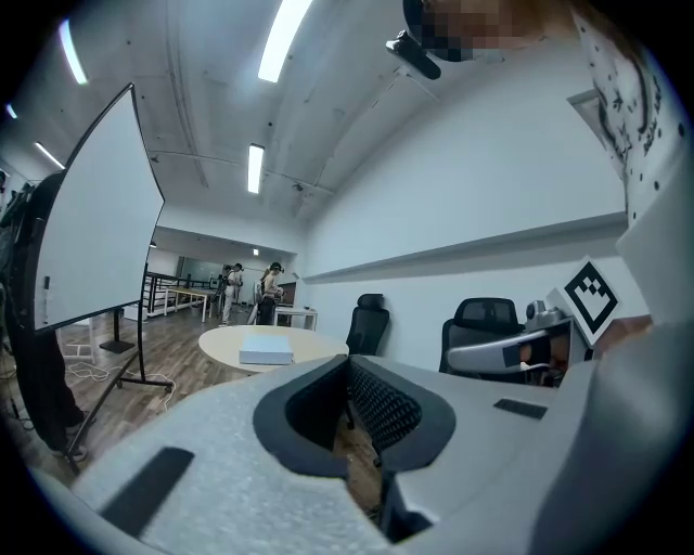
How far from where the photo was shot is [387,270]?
5.429ft

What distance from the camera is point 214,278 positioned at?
4.719 metres

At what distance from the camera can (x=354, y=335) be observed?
1.693 metres

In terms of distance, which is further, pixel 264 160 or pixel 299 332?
pixel 264 160

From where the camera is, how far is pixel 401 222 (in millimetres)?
1389

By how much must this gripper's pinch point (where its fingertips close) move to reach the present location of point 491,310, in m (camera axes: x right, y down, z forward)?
(0.746, 0.133, 0.569)

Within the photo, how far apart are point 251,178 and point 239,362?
283.6 centimetres

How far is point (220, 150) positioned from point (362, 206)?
298.0 cm

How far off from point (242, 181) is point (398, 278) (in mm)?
4013

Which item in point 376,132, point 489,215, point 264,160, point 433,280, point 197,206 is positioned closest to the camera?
point 489,215

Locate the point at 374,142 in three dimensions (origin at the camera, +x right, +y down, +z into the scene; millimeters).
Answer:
(386, -1771, 1843)

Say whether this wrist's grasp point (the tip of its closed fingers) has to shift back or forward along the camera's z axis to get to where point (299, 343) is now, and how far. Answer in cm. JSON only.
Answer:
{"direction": "forward", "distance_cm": 97.6}

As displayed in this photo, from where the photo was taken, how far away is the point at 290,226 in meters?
4.187

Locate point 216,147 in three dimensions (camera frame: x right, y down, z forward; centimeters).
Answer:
(-241.6, -237.1, 213.4)

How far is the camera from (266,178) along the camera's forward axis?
111.57 inches

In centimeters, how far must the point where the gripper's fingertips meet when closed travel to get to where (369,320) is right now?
156.0

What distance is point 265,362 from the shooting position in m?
0.645

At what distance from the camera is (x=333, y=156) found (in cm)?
204.3

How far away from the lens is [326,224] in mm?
3049

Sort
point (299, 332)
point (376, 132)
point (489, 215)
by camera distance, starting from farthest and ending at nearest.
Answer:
point (376, 132) → point (299, 332) → point (489, 215)

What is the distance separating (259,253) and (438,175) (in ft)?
18.793

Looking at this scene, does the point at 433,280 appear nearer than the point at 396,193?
Yes

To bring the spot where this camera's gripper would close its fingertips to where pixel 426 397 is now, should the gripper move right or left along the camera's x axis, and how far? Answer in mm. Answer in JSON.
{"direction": "right", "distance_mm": 24}

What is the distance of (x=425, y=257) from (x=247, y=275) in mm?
5541

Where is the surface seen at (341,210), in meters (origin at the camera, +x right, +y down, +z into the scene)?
(-0.079, -1.049, 2.602)

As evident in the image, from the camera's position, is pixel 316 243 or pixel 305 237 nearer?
pixel 316 243

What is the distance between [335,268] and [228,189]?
3688mm
